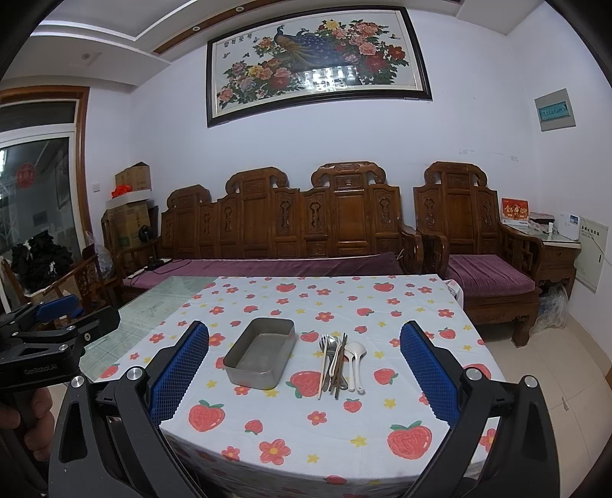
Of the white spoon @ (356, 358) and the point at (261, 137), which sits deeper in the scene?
the point at (261, 137)

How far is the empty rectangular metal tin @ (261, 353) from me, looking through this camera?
22.2 inches

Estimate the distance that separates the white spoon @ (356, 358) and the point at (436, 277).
23.1 inches

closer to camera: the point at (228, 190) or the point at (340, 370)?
the point at (340, 370)

